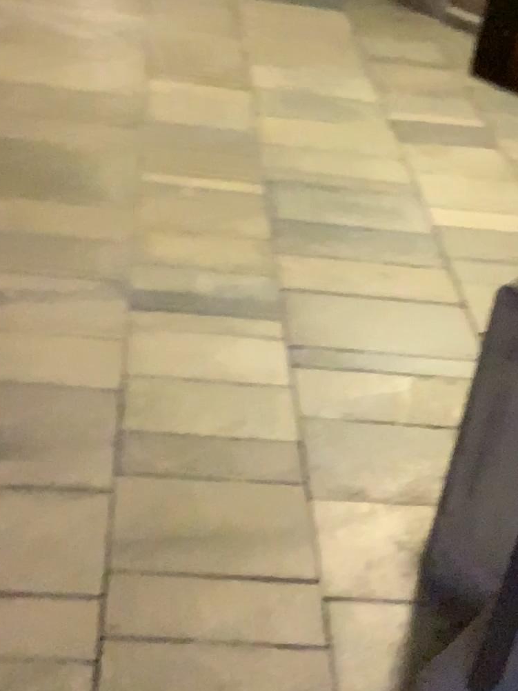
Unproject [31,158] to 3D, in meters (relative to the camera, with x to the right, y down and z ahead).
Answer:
(-0.54, -0.44, 2.61)

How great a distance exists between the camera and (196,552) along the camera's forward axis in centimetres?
165

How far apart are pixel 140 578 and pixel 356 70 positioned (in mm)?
2294

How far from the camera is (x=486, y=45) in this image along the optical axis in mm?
1075

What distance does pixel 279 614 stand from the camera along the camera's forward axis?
5.19ft

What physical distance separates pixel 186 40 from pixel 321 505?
6.91 feet

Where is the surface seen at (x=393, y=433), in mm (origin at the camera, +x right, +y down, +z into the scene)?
(235, 152, 1948)

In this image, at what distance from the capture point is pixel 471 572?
157 centimetres

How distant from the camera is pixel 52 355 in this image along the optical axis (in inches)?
78.4

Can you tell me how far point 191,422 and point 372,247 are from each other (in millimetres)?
784

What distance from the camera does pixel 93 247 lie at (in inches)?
91.4

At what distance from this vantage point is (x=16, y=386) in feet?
6.25

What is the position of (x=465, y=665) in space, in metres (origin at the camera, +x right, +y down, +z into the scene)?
(0.26, 0.41, 1.45)

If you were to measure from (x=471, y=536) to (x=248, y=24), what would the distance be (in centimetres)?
254

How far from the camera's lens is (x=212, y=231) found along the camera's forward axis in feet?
8.04

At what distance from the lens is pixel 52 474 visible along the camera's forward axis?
5.72ft
